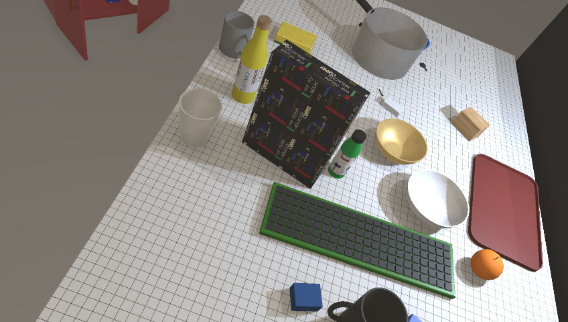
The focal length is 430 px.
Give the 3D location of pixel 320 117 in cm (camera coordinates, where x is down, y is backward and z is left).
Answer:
(-8.5, -83.4, -7.1)

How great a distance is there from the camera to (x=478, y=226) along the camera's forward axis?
1055 mm

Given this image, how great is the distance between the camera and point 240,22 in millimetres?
1171

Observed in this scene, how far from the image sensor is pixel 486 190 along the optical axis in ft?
3.743

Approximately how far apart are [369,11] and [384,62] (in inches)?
6.70

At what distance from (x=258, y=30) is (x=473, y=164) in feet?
2.281

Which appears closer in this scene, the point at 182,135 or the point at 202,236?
the point at 202,236

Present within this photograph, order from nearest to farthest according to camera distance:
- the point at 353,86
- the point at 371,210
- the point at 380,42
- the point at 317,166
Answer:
the point at 353,86 < the point at 317,166 < the point at 371,210 < the point at 380,42

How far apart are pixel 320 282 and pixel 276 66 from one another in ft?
1.400

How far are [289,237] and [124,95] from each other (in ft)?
5.154

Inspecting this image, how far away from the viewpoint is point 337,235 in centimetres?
91.1

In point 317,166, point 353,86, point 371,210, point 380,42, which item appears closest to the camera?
point 353,86

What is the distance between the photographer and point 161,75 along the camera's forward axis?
7.510 feet

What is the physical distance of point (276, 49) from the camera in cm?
80.8

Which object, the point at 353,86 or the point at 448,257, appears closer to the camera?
the point at 353,86

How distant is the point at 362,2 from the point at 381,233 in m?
0.744

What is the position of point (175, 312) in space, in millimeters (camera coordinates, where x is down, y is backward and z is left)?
(260, -740, 187)

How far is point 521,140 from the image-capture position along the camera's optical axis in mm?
1323

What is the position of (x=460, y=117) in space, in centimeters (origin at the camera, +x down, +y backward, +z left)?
(-12.5, -124.4, -50.9)

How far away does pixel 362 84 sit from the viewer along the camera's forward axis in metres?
1.265

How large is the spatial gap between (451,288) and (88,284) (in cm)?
70.8

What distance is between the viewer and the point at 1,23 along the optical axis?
218.8 centimetres
